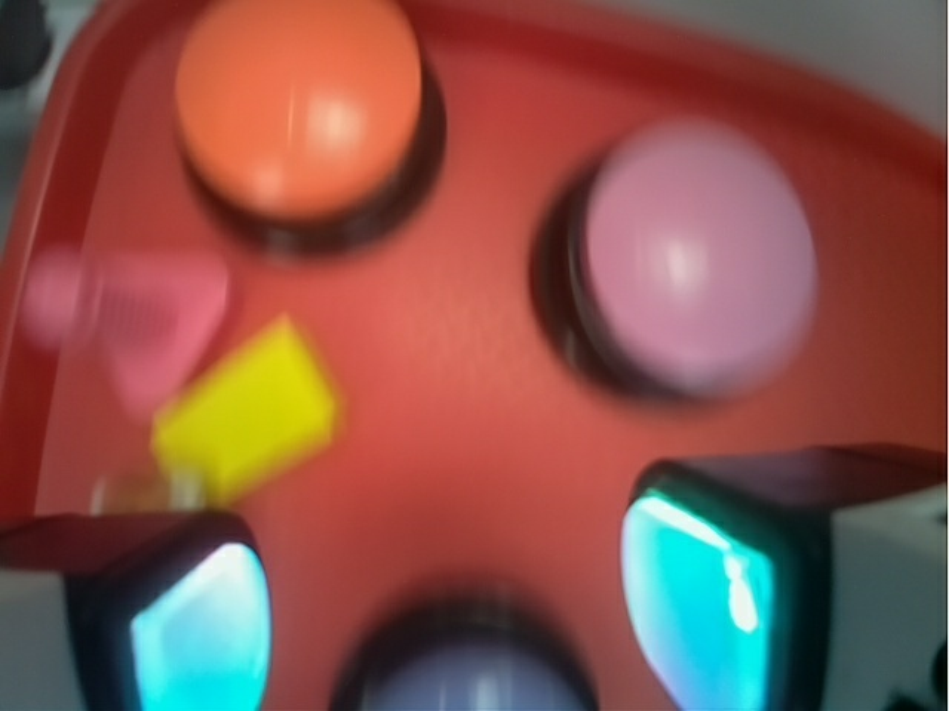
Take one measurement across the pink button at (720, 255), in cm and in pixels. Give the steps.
Actual size ≈ 7.7 cm
Opposite edges: (571, 274), (814, 244)
Size in the image = √((814 - 571)² + (274 - 244)²) = 245 px
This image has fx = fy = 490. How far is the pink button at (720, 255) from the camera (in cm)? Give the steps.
Depth = focal length × actual size / size in the image = 490 × 7.7 / 245 = 15.4 cm
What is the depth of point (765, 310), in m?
0.141
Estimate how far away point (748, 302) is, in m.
0.141
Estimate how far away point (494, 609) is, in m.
0.164
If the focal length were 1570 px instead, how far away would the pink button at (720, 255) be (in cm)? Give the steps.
Depth = focal length × actual size / size in the image = 1570 × 7.7 / 245 = 49.3 cm
